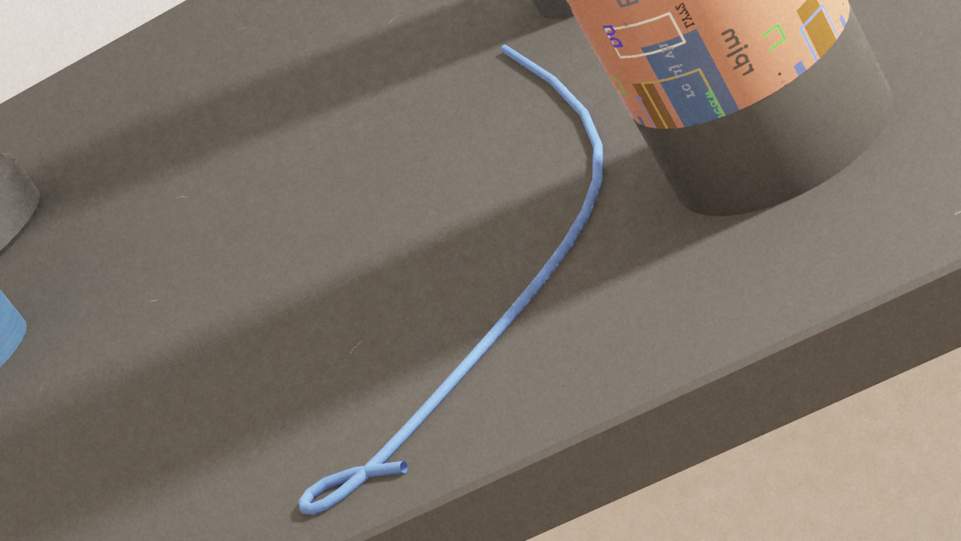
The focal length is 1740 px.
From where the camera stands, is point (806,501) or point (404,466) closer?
Point (404,466) is the nearer one.
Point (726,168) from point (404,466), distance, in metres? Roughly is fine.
Just about 0.15m.
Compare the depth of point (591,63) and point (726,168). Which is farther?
It's point (591,63).
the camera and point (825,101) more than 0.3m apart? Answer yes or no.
Yes.
